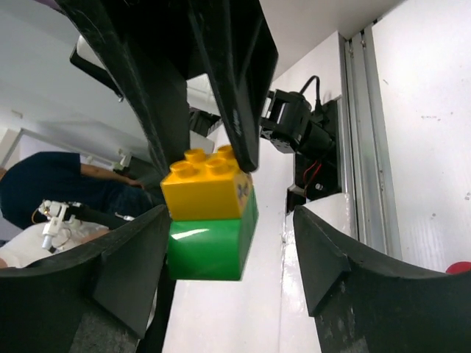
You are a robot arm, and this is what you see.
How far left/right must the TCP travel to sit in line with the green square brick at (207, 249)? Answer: 0.8 cm left
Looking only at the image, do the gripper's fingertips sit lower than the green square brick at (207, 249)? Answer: no
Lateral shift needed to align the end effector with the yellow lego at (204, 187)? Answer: 0.9 cm left
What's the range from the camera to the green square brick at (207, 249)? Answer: 11.9 cm
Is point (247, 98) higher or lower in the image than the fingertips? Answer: higher
